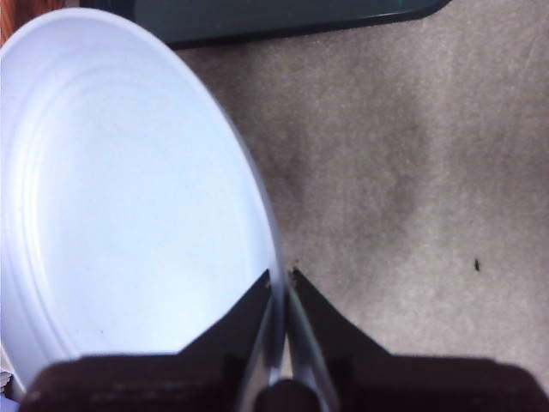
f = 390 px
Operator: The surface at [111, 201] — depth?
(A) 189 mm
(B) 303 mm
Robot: A
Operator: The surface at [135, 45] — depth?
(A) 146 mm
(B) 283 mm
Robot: A
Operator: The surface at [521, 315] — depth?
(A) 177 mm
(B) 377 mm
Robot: A
